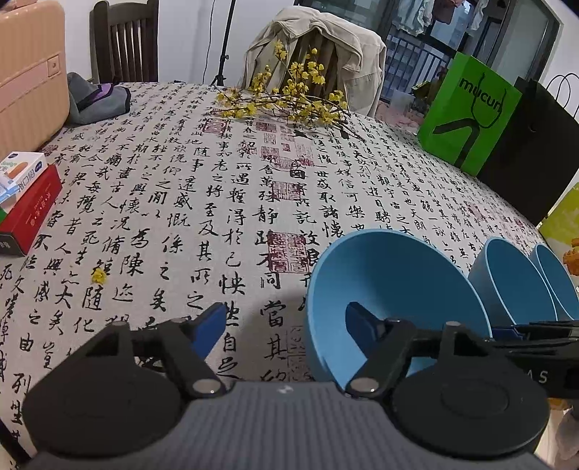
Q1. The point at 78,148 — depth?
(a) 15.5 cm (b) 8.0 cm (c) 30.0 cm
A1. (c) 30.0 cm

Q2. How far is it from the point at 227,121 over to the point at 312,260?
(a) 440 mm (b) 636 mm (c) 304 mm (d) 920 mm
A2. (c) 304 mm

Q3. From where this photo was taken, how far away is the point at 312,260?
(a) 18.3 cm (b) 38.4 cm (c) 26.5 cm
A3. (c) 26.5 cm

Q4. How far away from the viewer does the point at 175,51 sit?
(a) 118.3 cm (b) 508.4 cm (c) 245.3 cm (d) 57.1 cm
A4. (a) 118.3 cm

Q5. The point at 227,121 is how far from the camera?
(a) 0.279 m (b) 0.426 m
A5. (b) 0.426 m

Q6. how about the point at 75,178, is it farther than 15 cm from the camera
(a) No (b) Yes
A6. (b) Yes

